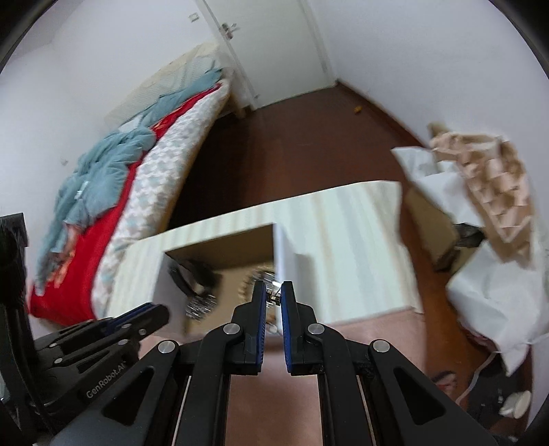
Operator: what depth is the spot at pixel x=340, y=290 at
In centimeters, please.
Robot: 22.8cm
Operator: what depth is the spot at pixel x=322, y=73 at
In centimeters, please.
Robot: 163.4cm
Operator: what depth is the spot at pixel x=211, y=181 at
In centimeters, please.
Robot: 134.7cm
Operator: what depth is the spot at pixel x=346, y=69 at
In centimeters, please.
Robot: 131.4cm
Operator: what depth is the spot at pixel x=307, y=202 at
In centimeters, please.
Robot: 32.6cm
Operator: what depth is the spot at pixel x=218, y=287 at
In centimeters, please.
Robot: 28.9cm
